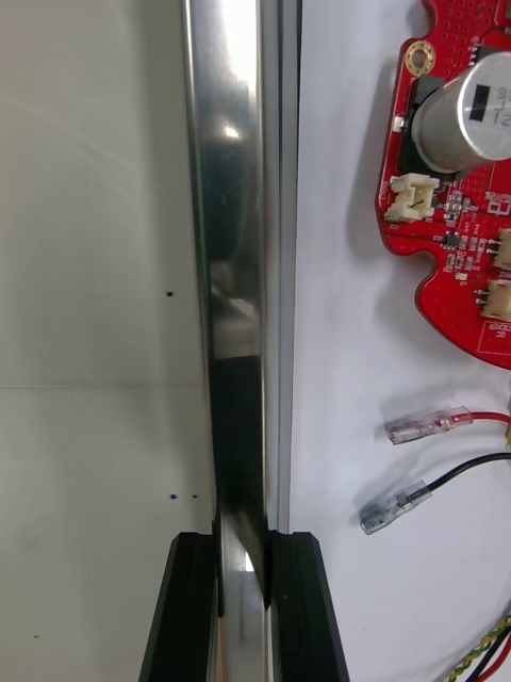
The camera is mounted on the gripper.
If I'm looking through this camera, how far away is pixel (464,634)? 0.187m
From the camera, how far is pixel (447,624)? 0.184m
Distance, pixel (464,634) to pixel (447,624)? 0.011m
